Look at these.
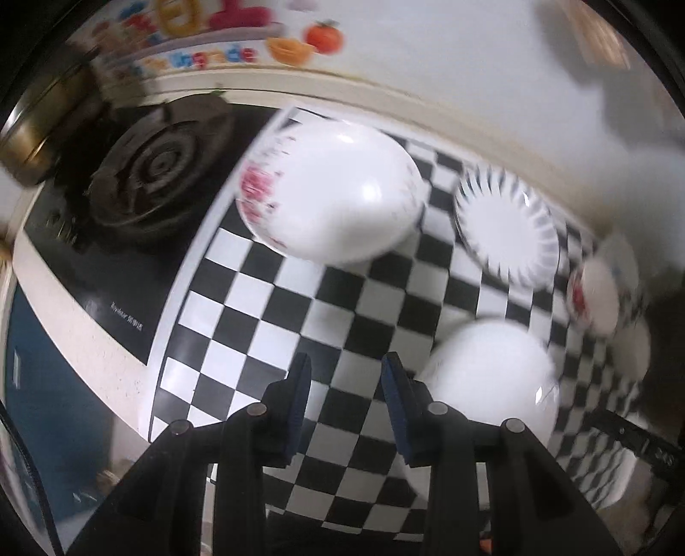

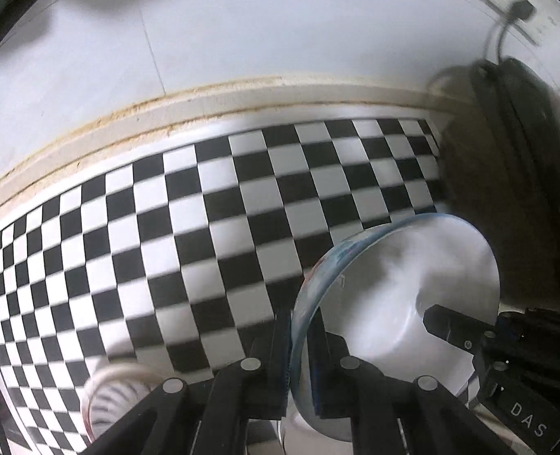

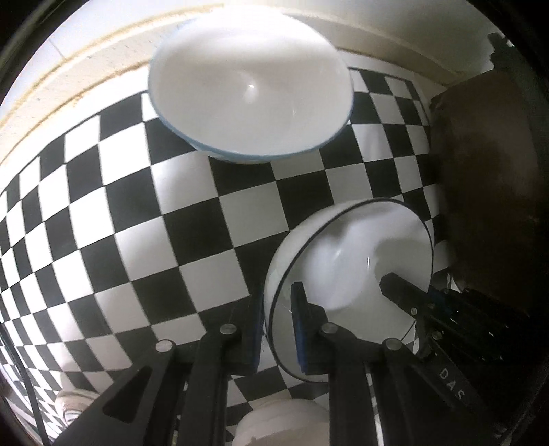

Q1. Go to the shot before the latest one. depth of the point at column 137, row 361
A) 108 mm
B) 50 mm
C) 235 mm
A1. C

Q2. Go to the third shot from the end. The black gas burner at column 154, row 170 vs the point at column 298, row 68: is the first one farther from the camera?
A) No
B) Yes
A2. A

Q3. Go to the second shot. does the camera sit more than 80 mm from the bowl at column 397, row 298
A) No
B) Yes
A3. B

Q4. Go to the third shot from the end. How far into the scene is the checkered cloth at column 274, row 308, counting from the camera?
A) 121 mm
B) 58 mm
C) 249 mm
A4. C

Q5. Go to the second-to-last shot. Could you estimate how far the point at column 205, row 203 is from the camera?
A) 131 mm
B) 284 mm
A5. B

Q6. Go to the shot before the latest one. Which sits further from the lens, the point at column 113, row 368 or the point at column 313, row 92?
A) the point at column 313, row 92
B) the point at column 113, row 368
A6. A

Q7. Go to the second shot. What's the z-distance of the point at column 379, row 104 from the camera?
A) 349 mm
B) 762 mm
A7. A

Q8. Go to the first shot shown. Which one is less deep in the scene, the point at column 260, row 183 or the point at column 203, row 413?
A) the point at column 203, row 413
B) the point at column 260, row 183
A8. A

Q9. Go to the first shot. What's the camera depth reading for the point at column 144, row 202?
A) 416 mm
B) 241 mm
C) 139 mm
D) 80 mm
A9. B

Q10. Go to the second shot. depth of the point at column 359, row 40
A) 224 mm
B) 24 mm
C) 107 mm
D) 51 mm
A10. A

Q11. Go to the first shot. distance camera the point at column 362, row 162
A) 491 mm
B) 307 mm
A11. B

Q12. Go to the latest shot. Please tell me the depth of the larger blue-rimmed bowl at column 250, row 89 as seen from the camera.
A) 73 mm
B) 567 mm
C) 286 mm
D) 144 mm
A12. D

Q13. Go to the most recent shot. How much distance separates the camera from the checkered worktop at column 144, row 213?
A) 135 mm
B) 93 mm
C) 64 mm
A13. A

